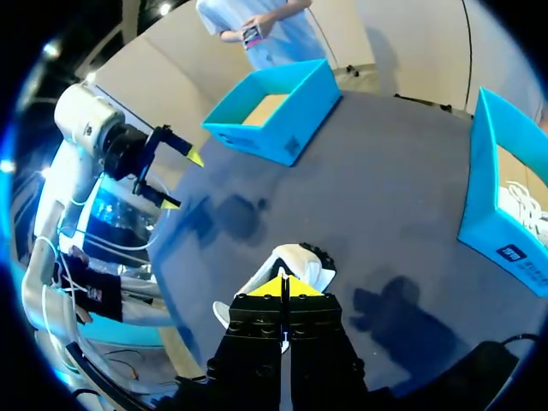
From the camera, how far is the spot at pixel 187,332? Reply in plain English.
The spot at pixel 187,332 has a depth from the camera of 40.7 cm.
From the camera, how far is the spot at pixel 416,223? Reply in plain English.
The spot at pixel 416,223 has a depth from the camera of 26.1 cm.
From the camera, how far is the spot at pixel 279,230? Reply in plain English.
The spot at pixel 279,230 has a depth from the camera of 39.2 cm.
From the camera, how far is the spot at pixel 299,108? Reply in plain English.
The spot at pixel 299,108 has a depth from the camera of 37.5 cm.
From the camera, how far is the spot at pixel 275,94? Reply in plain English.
The spot at pixel 275,94 has a depth from the camera of 64.0 cm.
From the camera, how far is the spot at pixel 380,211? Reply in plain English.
The spot at pixel 380,211 has a depth from the camera of 30.4 cm.
